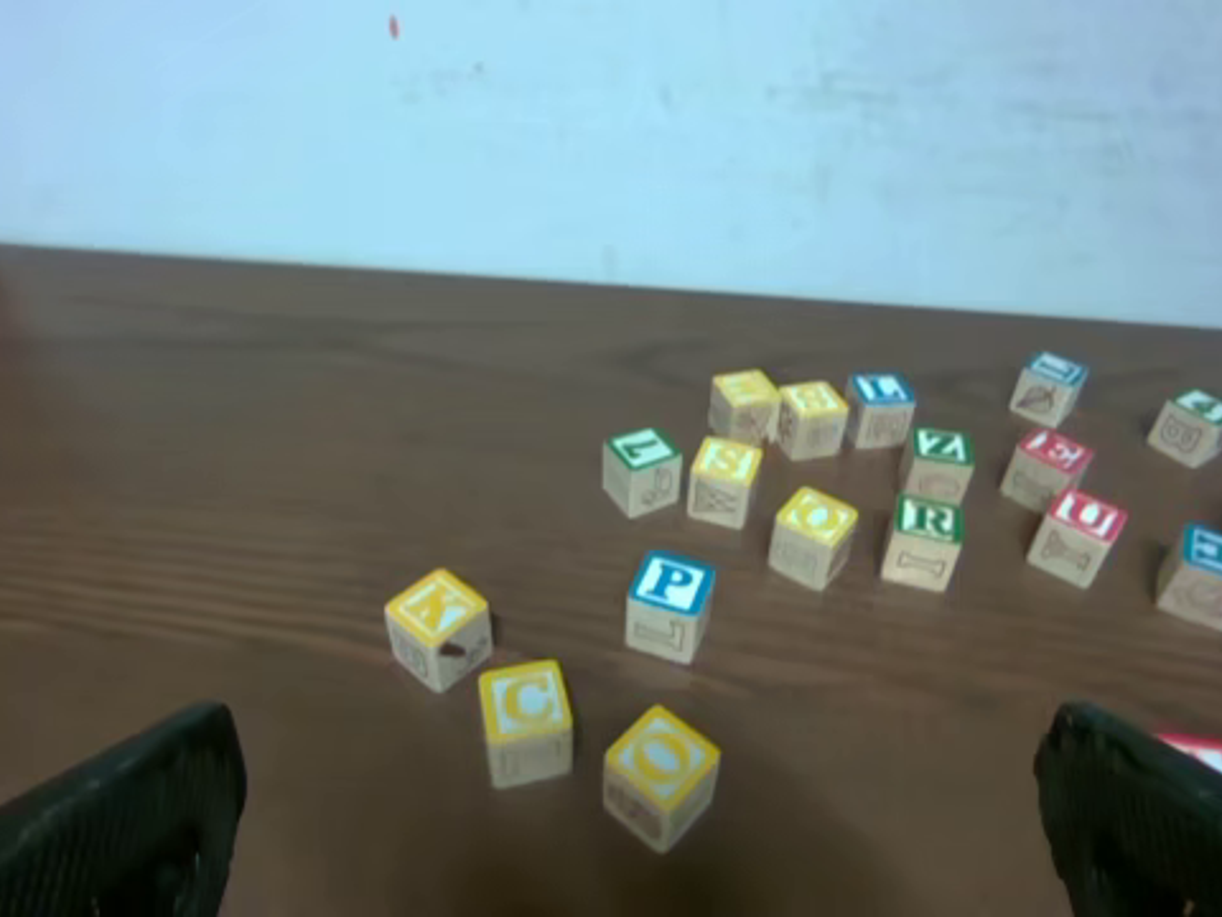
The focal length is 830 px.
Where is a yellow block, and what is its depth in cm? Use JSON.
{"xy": [439, 602], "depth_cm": 32.8}
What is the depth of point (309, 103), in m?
0.554
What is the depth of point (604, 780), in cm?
28.6
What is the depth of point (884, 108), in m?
0.528
